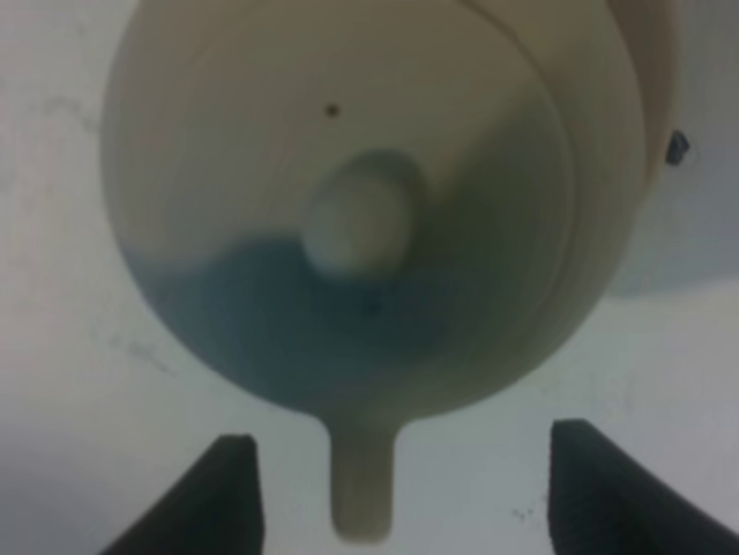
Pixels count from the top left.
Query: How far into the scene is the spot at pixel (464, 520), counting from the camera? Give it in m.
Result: Around 0.100 meters
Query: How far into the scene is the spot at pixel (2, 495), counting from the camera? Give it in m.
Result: Around 0.211 meters
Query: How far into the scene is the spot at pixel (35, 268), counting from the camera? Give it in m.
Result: Around 0.175 meters
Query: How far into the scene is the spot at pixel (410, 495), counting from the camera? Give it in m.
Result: Around 0.204 meters
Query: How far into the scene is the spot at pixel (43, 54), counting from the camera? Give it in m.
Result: Around 0.153 meters
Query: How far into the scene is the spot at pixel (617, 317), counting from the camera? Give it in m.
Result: Around 0.174 meters
